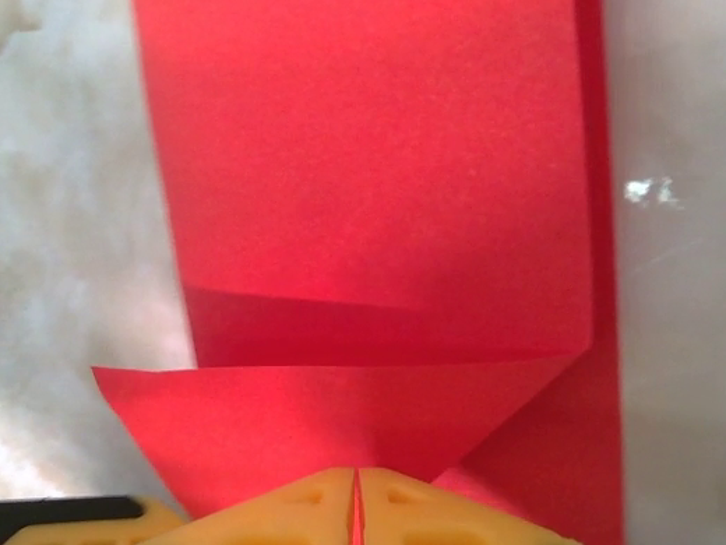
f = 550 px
| depth of the point at (258,282) | 4.7 in. |
| depth of the point at (379,113) | 3.8 in. |
| depth of the point at (81,378) | 6.8 in. |
| depth of the point at (338,447) | 4.3 in. |
| depth of the point at (295,87) | 4.2 in. |
| depth of the point at (344,151) | 4.0 in. |
